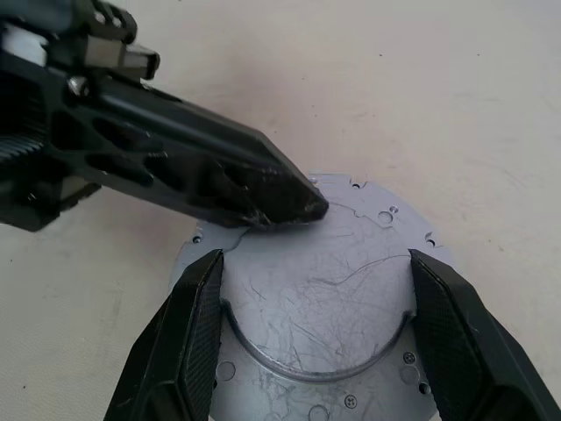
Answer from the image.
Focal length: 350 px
Between the lid located at (351, 302) and the spot at (334, 396), the distance is 0.9 inches.
From where the picture was taken, the lid located at (351, 302) is about 3.7 inches away.
Of the spot at (49, 289) and the spot at (413, 370), the one nearer the lens is the spot at (413, 370).
A straight line from the spot at (409, 351) to the spot at (49, 289) would be 5.1 inches long.
The camera is separated from the spot at (334, 396) by 3.3 inches.
Between the spot at (152, 138) and the spot at (86, 405), the greater distance from the camera belongs to the spot at (86, 405).
In camera coordinates, the spot at (409, 351) has a depth of 3.5 inches.
Relative to the camera, the spot at (223, 396) sits at a depth of 3.3 inches.
